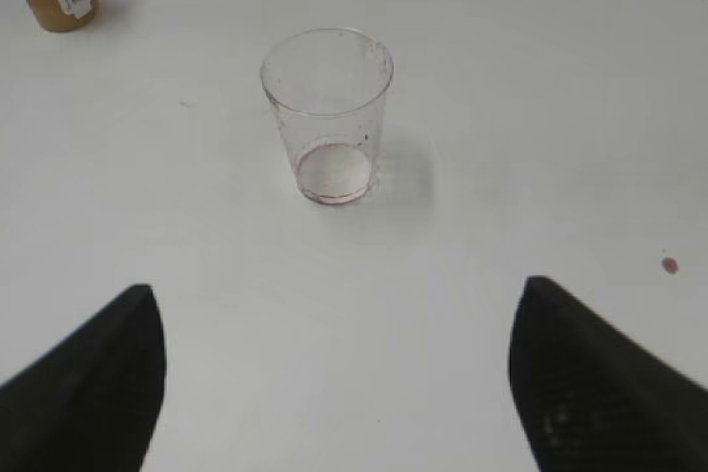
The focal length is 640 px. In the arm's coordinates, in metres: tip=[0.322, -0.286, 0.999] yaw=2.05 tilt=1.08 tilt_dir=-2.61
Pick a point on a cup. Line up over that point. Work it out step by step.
Cup: at (325, 77)
Spot straight below the gripper: below the image
Offset right in the image ≈ -0.019 m
Offset up in the image ≈ 0.252 m
Image right, in the arm's axes = (cos(yaw), sin(yaw)) = (cos(2.05), sin(2.05)) = (-0.461, 0.887)
Image up, in the arm's axes = (-sin(yaw), cos(yaw)) = (-0.887, -0.461)
Move = offset right * image right + offset up * image up = -0.019 * (-0.461, 0.887) + 0.252 * (-0.887, -0.461) = (-0.215, -0.133) m
Goal = tip + move = (0.322, -0.286) + (-0.215, -0.133) = (0.107, -0.419) m
Length of the move = sqrt((-0.215)^2 + (-0.133)^2) = 0.253 m
Lined up before the move (within 0.02 m)? 0.253 >= 0.02, so no
